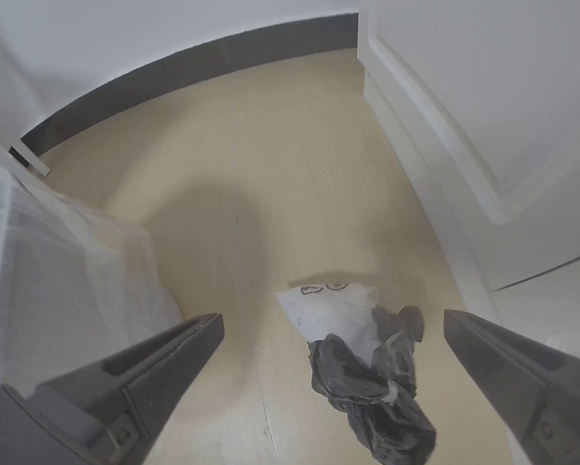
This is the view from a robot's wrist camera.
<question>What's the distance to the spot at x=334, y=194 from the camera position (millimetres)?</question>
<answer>Maybe 342 mm.</answer>
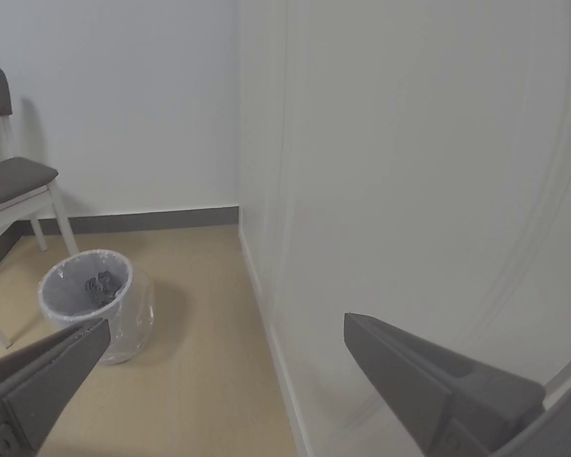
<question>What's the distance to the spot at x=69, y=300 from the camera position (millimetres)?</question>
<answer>Maybe 469 mm.</answer>
